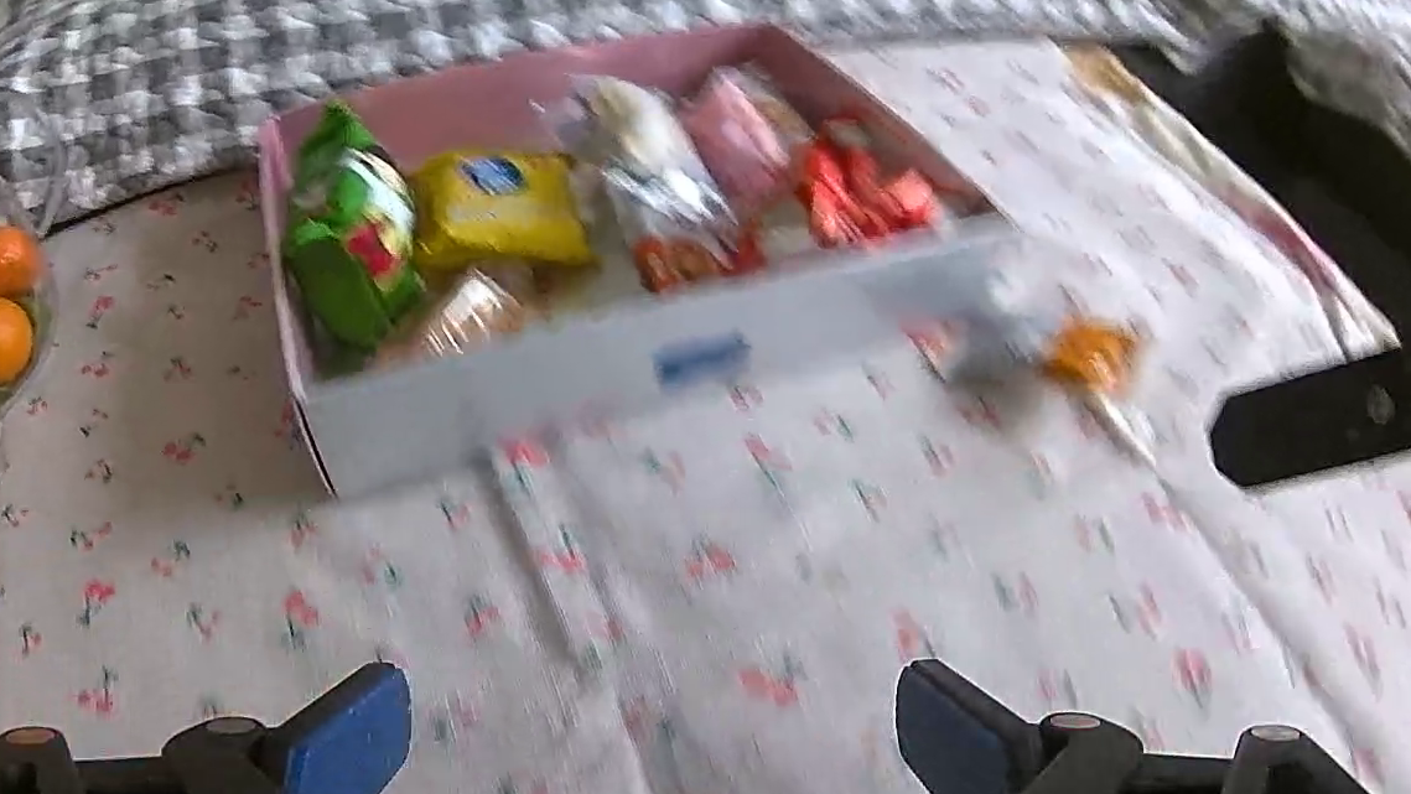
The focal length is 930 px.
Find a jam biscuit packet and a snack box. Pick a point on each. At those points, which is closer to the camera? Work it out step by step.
Jam biscuit packet: pixel (484, 202), depth ≈ 32.4 cm
Snack box: pixel (388, 426), depth ≈ 26.8 cm
Depths: 26.8 < 32.4
Answer: snack box
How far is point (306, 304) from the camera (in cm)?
31.2
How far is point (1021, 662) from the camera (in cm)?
24.3
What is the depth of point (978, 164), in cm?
42.4
